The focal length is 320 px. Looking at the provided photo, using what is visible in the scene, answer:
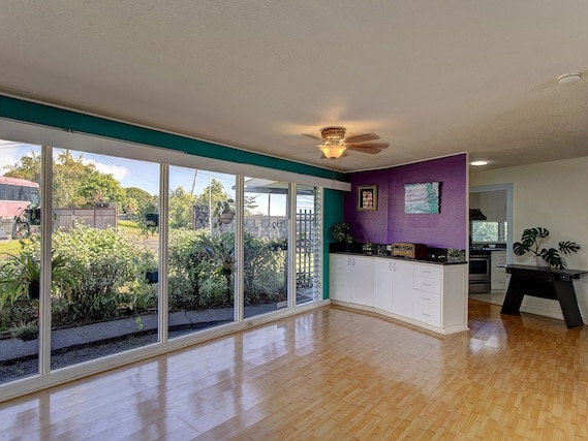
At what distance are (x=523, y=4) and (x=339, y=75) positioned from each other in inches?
38.1

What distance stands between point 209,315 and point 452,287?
10.5 feet

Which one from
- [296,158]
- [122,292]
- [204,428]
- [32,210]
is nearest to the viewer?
[204,428]

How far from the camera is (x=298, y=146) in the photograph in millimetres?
4069

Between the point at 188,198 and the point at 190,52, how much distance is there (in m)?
2.18

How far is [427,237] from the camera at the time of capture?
4.99m

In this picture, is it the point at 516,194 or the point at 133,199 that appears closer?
the point at 133,199

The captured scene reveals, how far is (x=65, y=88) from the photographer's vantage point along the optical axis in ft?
7.54

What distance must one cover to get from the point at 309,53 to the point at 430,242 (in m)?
3.90

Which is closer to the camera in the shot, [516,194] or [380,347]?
[380,347]

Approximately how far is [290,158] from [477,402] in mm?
3620

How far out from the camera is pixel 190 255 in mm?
3838

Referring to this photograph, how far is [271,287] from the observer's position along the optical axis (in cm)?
487

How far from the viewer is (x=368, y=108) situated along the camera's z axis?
2704 mm

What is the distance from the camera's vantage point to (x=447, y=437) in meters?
2.19

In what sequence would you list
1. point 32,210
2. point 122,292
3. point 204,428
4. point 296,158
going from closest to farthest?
1. point 204,428
2. point 32,210
3. point 122,292
4. point 296,158

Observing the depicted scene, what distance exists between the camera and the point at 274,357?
3389mm

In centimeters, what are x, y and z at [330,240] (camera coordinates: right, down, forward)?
(64, 35, 576)

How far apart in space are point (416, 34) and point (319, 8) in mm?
547

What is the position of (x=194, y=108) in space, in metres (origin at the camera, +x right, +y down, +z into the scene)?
(-0.86, -0.97, 2.74)

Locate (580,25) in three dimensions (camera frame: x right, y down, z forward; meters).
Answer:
(1.36, -0.93, 1.59)

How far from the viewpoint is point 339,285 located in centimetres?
562
